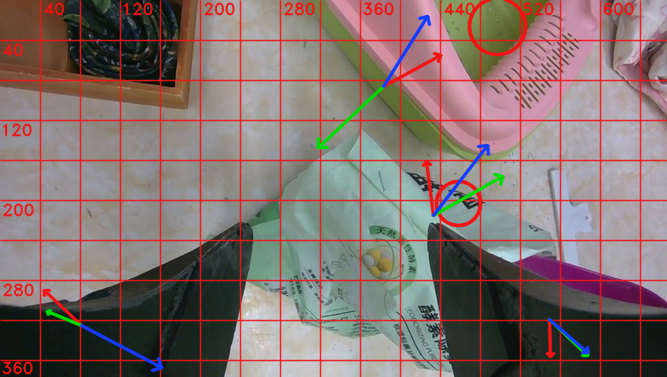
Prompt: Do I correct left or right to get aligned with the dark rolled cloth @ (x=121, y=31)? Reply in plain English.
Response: Relative to the gripper, the dark rolled cloth @ (x=121, y=31) is on the left.

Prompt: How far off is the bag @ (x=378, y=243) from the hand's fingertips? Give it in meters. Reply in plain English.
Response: The Euclidean distance from the gripper fingertips to the bag @ (x=378, y=243) is 0.068 meters.

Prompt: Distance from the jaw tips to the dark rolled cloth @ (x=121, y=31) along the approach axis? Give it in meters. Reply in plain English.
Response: The forward offset of the dark rolled cloth @ (x=121, y=31) from the gripper's fingertips along the gripper's axis is 0.188 meters.

